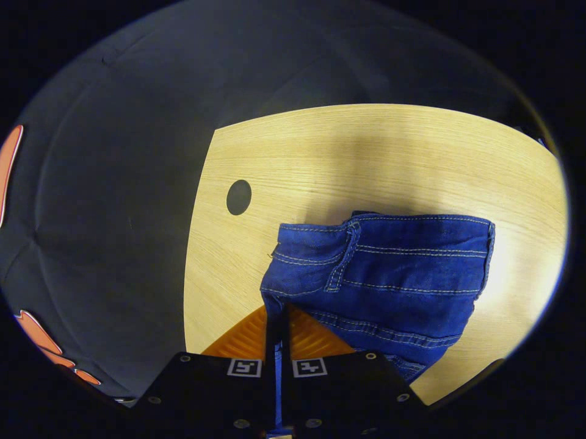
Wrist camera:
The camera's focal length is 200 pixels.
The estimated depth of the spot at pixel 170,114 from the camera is twenty-six centimetres.
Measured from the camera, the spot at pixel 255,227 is twenty-seven centimetres away.
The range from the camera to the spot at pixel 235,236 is twenty-nine centimetres.
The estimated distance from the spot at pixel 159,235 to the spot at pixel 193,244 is seven centimetres.
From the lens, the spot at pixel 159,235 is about thirty-two centimetres away.
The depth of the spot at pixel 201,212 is thirty-five centimetres.
